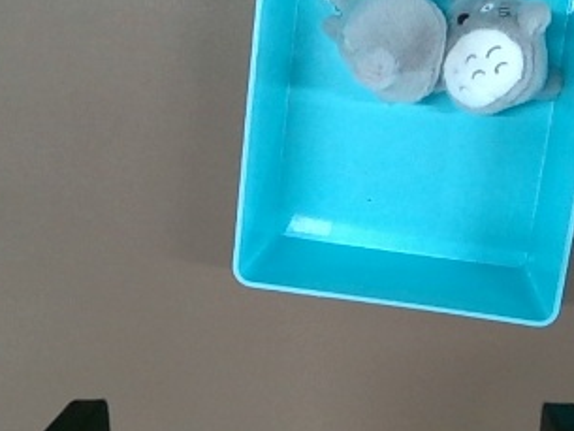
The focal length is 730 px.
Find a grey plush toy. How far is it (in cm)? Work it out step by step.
Pixel: (497, 59)
Endpoints: (448, 44), (546, 27)
Apparent span = √((546 − 448)² + (44 − 27)²) = 99 px
Physical span ≈ 7.2 cm
Depth = focal length × physical span ÷ apparent span = 730 × 7.2 ÷ 99 = 53.1 cm
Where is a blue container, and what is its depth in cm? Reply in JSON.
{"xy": [437, 207], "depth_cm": 62.3}
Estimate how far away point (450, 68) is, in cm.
54.3
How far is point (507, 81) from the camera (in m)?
0.527
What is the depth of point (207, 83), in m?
0.615
